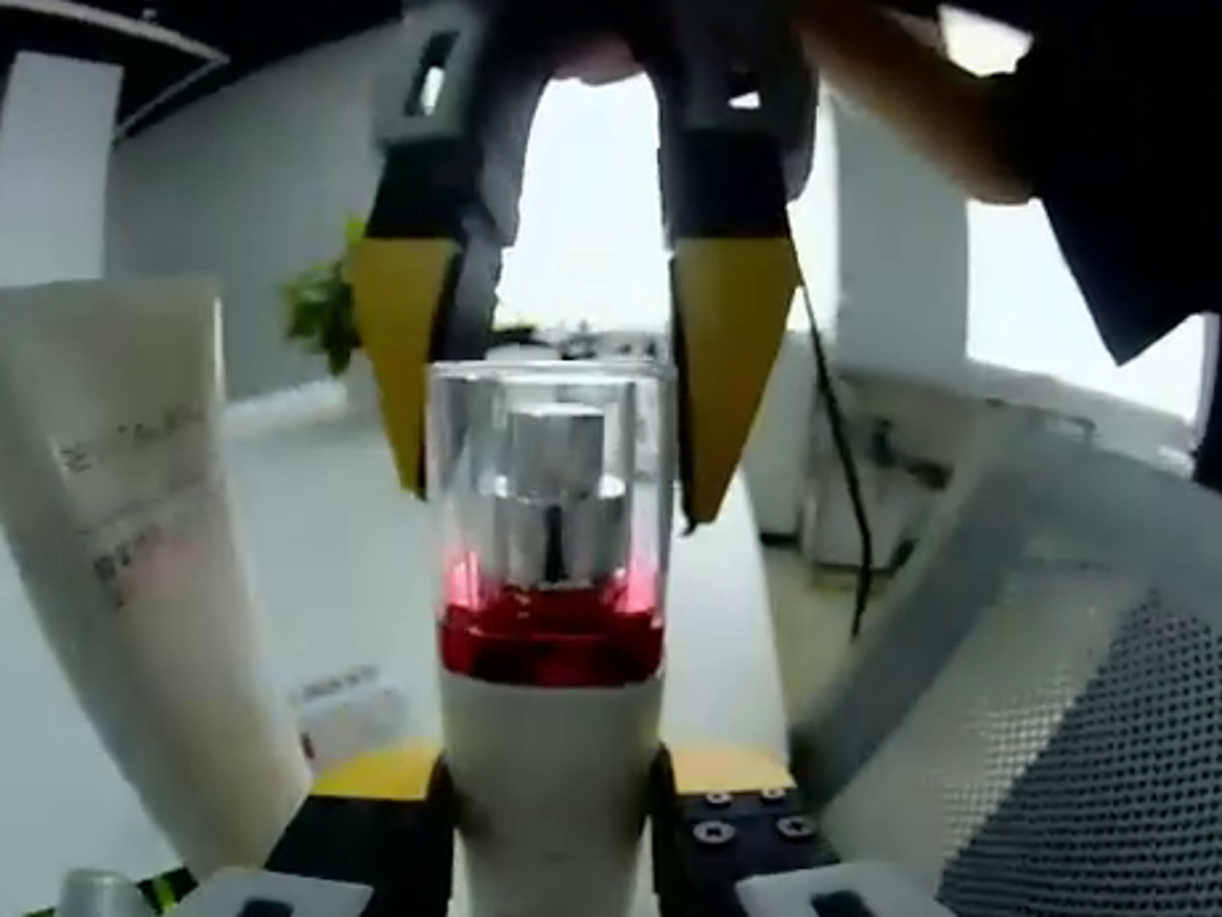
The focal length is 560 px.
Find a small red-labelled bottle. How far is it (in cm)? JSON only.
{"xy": [550, 454], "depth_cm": 8.0}
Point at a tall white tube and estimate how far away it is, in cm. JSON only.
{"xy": [91, 380], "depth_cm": 6.2}
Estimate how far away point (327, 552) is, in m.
0.421
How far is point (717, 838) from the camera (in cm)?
6.7
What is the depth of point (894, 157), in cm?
144.5
